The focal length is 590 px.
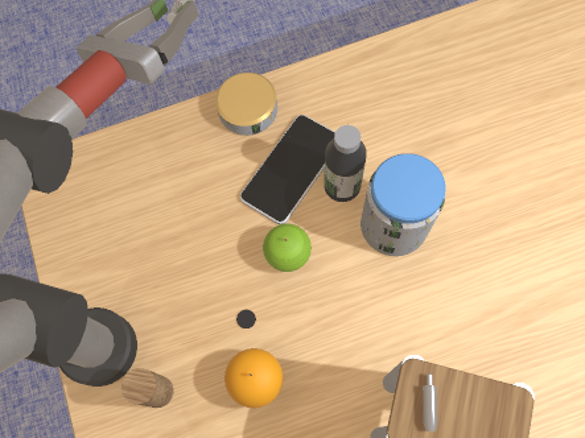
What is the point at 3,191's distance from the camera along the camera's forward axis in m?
0.521

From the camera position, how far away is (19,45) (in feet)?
5.853

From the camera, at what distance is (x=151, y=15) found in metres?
0.727

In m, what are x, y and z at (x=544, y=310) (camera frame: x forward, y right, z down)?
(0.734, 0.313, 0.115)

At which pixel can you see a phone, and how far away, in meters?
[288, 170], 0.807 meters

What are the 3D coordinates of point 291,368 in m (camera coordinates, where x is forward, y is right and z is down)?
(0.720, -0.002, 0.186)

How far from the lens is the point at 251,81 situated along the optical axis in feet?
2.717

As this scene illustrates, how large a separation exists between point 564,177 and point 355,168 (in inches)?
11.79

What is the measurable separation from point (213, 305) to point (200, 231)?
10.4cm

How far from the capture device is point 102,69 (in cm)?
64.0

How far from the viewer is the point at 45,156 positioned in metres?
0.581

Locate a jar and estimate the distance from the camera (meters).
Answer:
[402,203], 0.653 meters

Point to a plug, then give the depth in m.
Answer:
(429, 404), 0.528 m

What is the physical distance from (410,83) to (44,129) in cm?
51.0

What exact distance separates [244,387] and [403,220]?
0.257 metres

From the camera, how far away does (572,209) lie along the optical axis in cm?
78.1

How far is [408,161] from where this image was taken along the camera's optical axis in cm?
67.0
